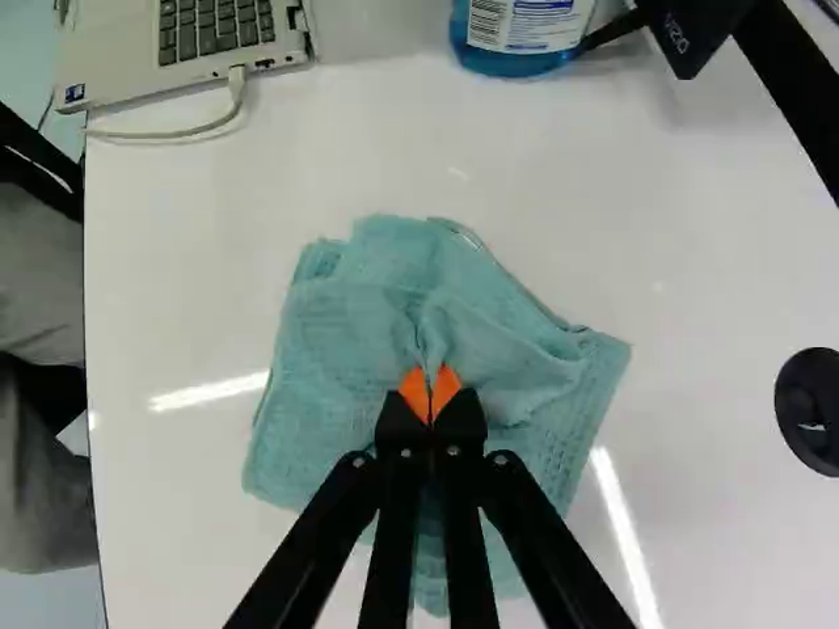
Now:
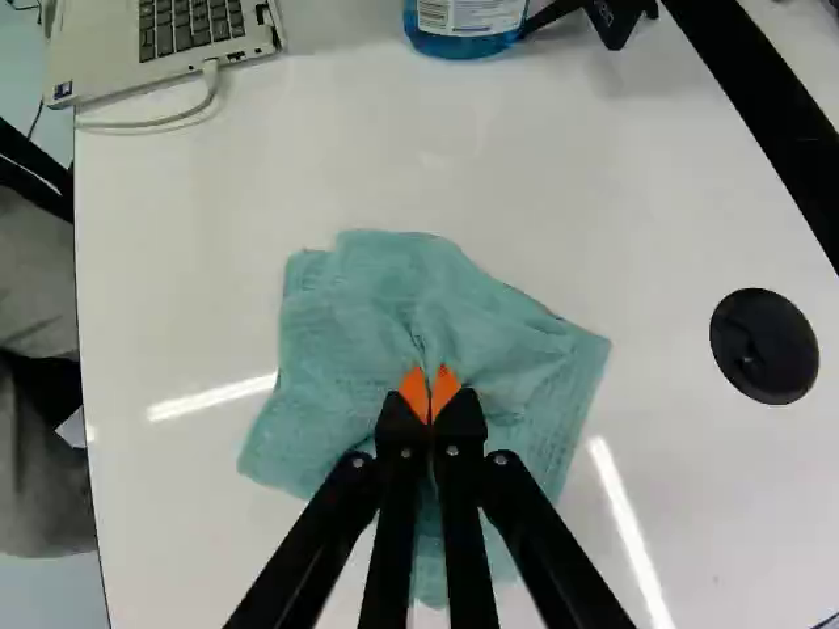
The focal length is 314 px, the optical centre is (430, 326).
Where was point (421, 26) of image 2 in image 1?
[471, 41]
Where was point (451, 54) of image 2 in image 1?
[500, 71]
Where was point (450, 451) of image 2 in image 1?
on the gripper
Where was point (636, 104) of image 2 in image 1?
[698, 135]
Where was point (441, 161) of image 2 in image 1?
[486, 191]
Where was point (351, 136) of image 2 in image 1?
[389, 159]
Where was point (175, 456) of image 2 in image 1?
[190, 514]
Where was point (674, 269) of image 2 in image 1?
[739, 323]
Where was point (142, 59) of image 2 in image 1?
[162, 63]
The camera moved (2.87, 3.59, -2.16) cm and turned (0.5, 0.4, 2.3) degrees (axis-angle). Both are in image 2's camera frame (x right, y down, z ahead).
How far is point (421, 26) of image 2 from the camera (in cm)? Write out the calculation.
Same point in image 1: (471, 41)
Lens distortion: small
Without the rotation = (471, 41) rotated by (-0.5, -0.4, -2.3) degrees = (457, 45)
Parallax in x = 457 - 421 = 36 px
Pixels from centre = 457 - 430 = 27 px
Depth = (focal length × move right - pixels from centre × move ahead) / parallax = (314 × 2.87 - 27 × (-2.16)) / 36 = (901.18 - (-58.32)) / 36 = 959.5 / 36 = 26.7 cm
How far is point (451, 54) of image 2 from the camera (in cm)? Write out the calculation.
Same point in image 1: (500, 71)
Lens distortion: small
Without the rotation = (500, 71) rotated by (-0.5, -0.4, -2.3) degrees = (487, 73)
Parallax in x = 487 - 451 = 36 px
Pixels from centre = 487 - 430 = 57 px
Depth = (focal length × move right - pixels from centre × move ahead) / parallax = (314 × 2.87 - 57 × (-2.16)) / 36 = (901.18 - (-123.12)) / 36 = 1024.3 / 36 = 28.5 cm
